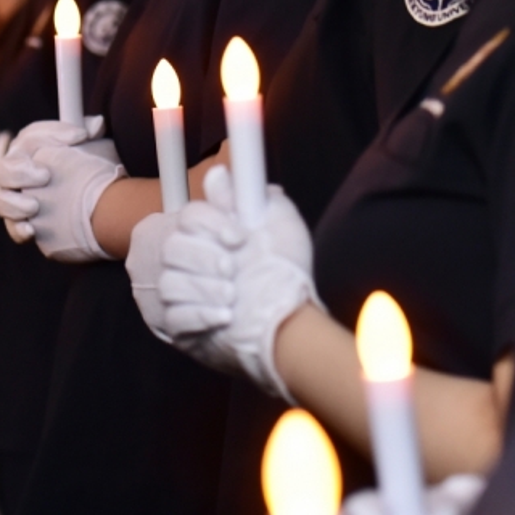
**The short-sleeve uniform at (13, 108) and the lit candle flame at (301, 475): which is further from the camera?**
The short-sleeve uniform is further.

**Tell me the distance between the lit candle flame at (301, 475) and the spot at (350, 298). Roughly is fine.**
Somewhere around 44 cm.

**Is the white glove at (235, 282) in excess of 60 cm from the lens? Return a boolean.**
True

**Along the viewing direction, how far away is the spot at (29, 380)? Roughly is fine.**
226 cm.

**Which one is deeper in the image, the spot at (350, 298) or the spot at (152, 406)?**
The spot at (152, 406) lies farther out.

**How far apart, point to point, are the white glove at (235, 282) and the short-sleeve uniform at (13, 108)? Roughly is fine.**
It comes to 102 cm.

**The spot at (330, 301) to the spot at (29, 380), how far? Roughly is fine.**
roughly 96 cm

